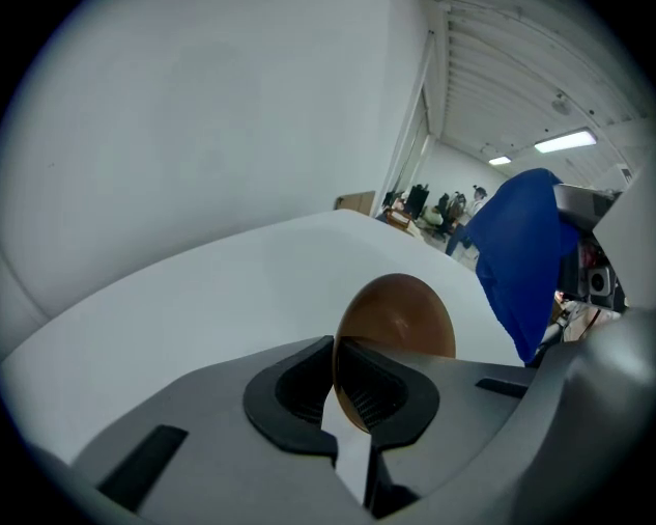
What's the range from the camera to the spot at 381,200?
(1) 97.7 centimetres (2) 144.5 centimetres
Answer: (2) 144.5 centimetres
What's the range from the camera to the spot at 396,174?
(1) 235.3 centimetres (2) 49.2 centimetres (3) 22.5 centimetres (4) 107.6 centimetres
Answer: (1) 235.3 centimetres
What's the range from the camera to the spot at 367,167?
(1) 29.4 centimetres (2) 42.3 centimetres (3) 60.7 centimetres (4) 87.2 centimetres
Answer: (4) 87.2 centimetres
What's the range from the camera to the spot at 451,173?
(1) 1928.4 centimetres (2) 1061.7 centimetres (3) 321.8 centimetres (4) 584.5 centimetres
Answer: (3) 321.8 centimetres
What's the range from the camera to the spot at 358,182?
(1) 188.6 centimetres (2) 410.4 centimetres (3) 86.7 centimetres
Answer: (3) 86.7 centimetres
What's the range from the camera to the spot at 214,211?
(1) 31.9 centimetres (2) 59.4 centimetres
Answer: (1) 31.9 centimetres
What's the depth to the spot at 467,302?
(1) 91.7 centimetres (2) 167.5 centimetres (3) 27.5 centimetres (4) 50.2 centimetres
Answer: (3) 27.5 centimetres
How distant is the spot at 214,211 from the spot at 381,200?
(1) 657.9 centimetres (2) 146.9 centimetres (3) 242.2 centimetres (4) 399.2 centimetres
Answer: (2) 146.9 centimetres
